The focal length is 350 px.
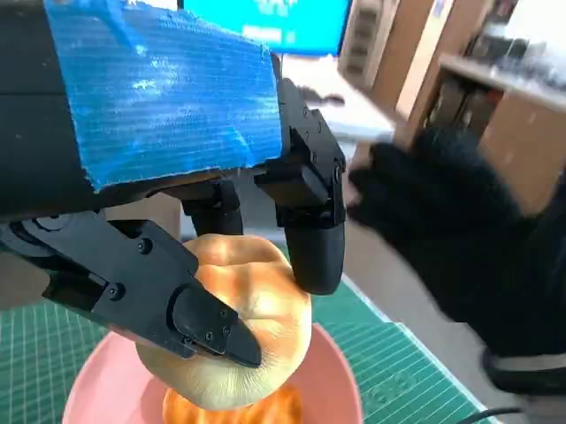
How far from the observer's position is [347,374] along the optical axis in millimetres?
276

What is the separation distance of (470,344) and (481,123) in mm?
1716

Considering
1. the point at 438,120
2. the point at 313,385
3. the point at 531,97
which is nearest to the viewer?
the point at 313,385

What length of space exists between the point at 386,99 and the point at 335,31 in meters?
2.94

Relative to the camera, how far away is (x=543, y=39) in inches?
84.84

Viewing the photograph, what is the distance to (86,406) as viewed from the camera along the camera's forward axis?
225 millimetres

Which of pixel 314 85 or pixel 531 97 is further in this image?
pixel 531 97

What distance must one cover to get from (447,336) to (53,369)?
1537 millimetres

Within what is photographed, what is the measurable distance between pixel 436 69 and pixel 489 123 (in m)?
0.99

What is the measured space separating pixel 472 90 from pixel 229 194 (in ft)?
9.79

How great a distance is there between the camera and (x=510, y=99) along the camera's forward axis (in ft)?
7.10

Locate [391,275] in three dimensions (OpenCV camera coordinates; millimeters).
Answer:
(558, 311, 1765)

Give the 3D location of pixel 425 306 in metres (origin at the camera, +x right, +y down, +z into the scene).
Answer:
(0.674, 0.430, 1.616)

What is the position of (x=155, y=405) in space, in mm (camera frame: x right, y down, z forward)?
(-101, 153, 275)

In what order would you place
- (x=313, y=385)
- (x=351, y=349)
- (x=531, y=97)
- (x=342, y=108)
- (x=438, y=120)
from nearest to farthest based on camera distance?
(x=313, y=385)
(x=351, y=349)
(x=342, y=108)
(x=531, y=97)
(x=438, y=120)

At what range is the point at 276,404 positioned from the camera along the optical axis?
10.91 inches

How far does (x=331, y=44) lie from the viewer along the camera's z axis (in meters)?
1.21

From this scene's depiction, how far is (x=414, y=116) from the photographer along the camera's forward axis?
3.27m

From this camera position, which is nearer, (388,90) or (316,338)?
(316,338)

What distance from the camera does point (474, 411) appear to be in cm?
36.9

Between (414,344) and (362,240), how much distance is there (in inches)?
61.60

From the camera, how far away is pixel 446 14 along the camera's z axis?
118.33 inches

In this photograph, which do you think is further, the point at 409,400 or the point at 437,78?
the point at 437,78
